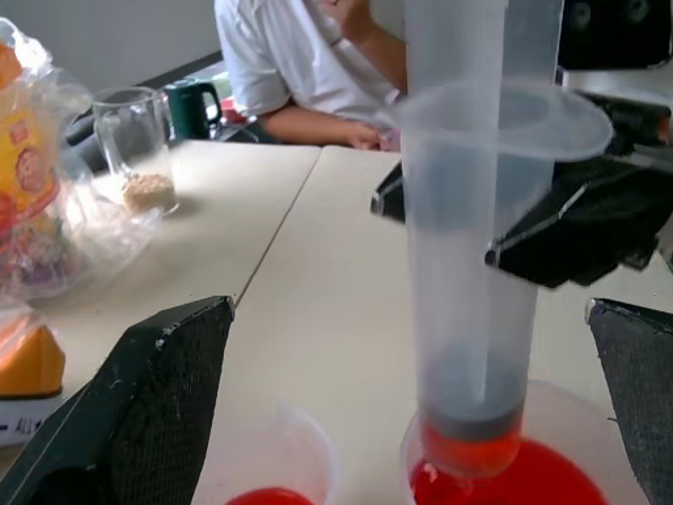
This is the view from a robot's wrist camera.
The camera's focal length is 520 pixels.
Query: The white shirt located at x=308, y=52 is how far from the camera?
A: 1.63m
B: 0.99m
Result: B: 0.99m
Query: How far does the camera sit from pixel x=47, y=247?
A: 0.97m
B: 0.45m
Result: B: 0.45m
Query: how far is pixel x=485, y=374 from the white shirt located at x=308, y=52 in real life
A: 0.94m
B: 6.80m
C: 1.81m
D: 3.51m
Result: A: 0.94m
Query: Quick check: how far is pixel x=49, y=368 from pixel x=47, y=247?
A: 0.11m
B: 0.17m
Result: B: 0.17m
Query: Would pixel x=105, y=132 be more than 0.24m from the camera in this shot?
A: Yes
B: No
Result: A: Yes
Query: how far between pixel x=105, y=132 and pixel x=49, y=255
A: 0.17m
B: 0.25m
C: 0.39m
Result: A: 0.17m
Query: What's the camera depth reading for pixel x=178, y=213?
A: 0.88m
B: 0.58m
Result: B: 0.58m
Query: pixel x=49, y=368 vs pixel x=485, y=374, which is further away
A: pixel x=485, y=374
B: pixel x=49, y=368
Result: B: pixel x=49, y=368
